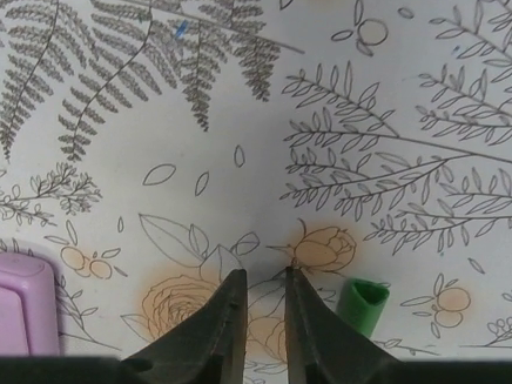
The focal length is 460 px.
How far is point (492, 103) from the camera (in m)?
0.116
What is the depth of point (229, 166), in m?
0.135
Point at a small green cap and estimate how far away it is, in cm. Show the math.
Pixel: (362, 302)
Edges: (341, 295), (380, 313)
Size in pixels = √((380 - 341)² + (313 - 295)²) = 43 px
Physical size ≈ 1.4 cm
Depth = focal length · physical size / size in pixels = 460 · 1.4 / 43 = 15.0 cm
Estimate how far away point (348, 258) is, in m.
0.144
